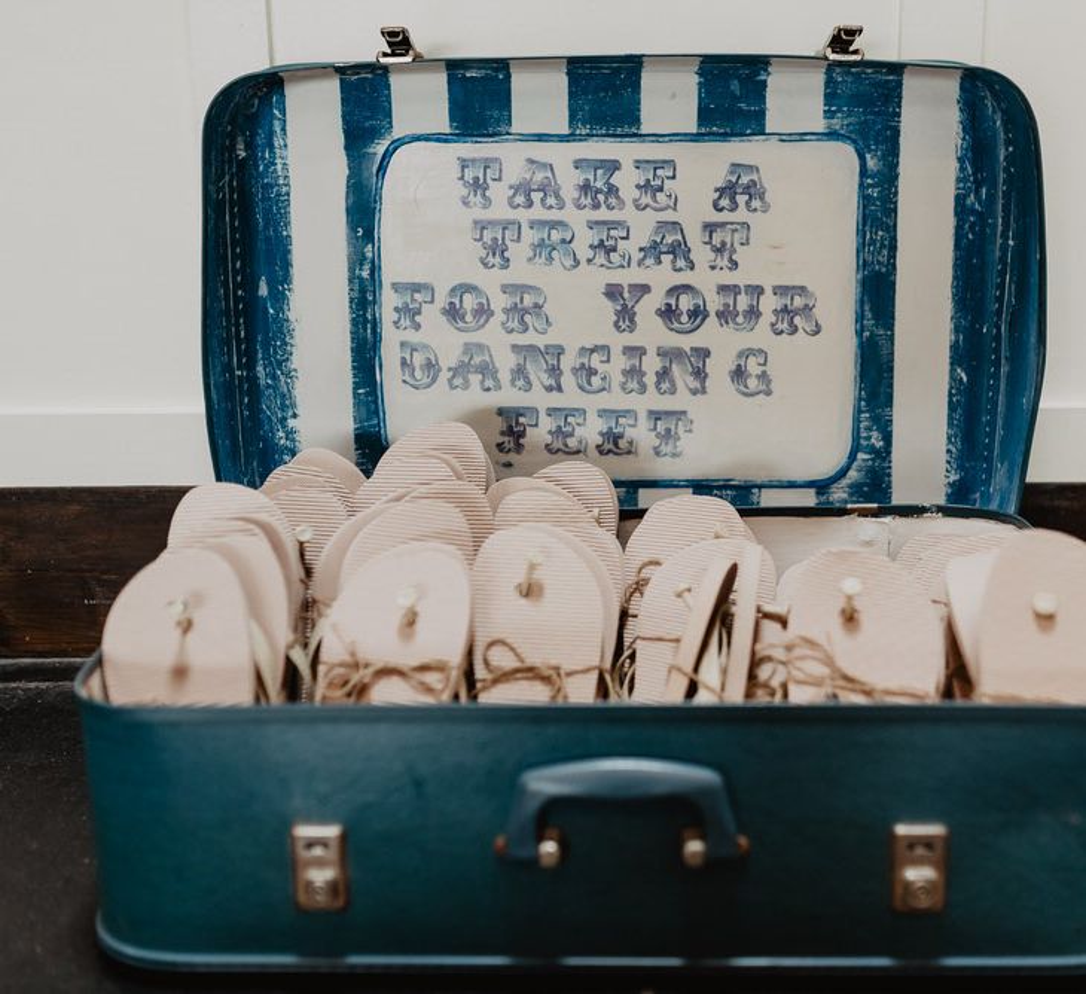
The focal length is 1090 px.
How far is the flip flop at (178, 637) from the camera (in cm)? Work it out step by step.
Edges: (99, 649), (254, 649)
Physical size: about 10.5 cm
Size in pixels = 254 - 99 = 155 px
Depth = focal length * physical size / size in pixels = 1090 * 10.5 / 155 = 73.8 cm
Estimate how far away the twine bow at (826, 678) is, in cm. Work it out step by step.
Edges: (750, 685), (939, 685)
Physical size: about 13.6 cm
Size in pixels = 939 - 750 = 189 px
Depth = focal length * physical size / size in pixels = 1090 * 13.6 / 189 = 78.4 cm
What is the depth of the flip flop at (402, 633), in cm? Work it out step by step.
Edges: (400, 545), (400, 704)
Physical size: about 11.3 cm
Size in pixels = 704 - 545 = 159 px
Depth = focal length * physical size / size in pixels = 1090 * 11.3 / 159 = 77.5 cm
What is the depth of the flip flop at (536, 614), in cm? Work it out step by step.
Edges: (542, 525), (542, 703)
Physical size: about 13.3 cm
Size in pixels = 703 - 525 = 178 px
Depth = focal length * physical size / size in pixels = 1090 * 13.3 / 178 = 81.4 cm
